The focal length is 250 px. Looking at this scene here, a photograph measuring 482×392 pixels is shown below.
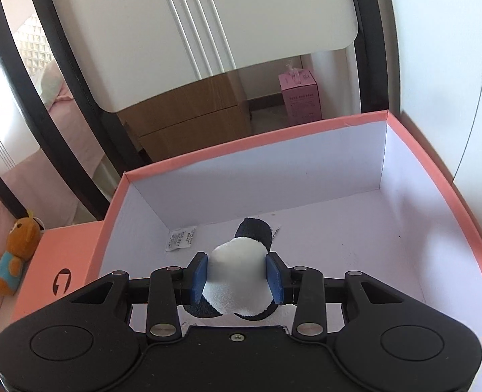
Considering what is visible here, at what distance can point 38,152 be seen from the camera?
0.53 meters

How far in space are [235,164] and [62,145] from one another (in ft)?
0.95

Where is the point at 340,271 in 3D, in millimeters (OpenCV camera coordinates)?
(102, 77, 233)

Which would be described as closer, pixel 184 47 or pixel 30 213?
pixel 184 47

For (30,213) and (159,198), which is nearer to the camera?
(159,198)

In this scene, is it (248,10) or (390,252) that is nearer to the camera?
(248,10)

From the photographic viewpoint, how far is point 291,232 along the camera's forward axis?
28.1 cm

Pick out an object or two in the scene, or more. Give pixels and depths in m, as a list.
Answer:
- black-and-white plush (239, 273): 0.127 m
- open pink box (413, 159): 0.179 m

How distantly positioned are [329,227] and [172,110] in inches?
26.65

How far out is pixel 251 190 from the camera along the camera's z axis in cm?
28.0

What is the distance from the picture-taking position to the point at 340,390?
0.04 metres

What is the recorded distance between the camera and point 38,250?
36.2 centimetres

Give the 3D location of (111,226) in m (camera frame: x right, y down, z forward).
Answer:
(-0.127, 0.030, 0.223)

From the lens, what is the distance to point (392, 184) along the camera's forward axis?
0.786 feet

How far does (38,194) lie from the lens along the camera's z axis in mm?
520

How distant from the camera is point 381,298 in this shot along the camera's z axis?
0.07 metres

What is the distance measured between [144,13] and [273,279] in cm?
24.3

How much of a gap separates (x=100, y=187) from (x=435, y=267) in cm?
88.2
